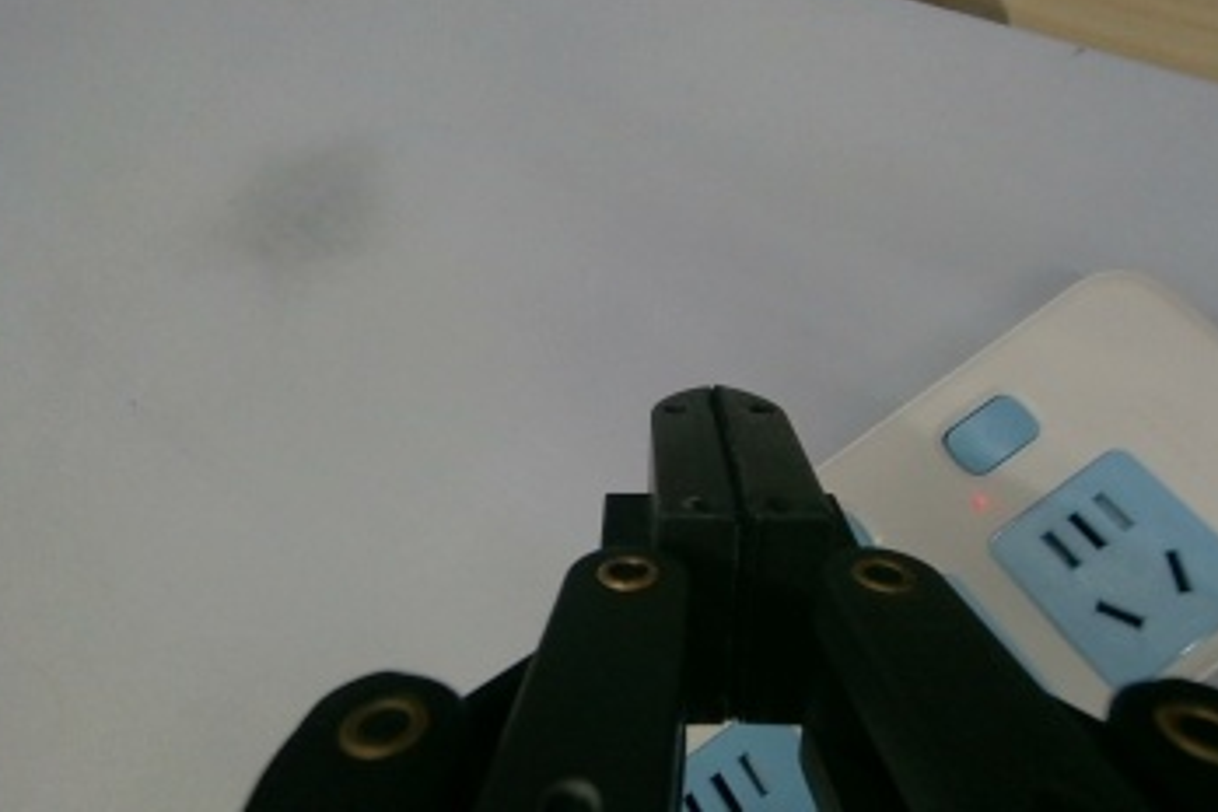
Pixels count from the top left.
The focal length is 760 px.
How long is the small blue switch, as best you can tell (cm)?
1.8
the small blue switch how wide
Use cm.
1.1
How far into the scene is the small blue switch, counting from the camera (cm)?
15.5
